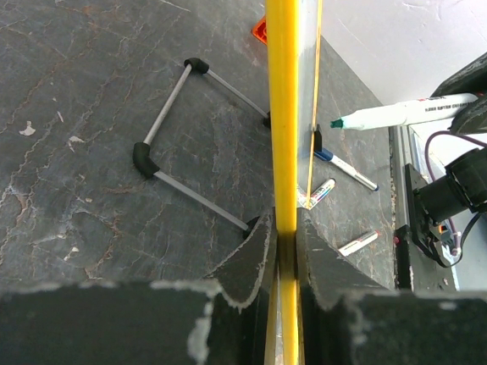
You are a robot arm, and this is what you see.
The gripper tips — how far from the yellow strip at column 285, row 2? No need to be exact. Distance from the claw tips to the yellow strip at column 285, row 2 is estimated at 94mm.
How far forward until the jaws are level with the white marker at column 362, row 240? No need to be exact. Only counting the approach direction, the white marker at column 362, row 240 is forward of the fingertip plane by 117mm.
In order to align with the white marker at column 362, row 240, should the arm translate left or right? The white marker at column 362, row 240 is positioned to the gripper's right.
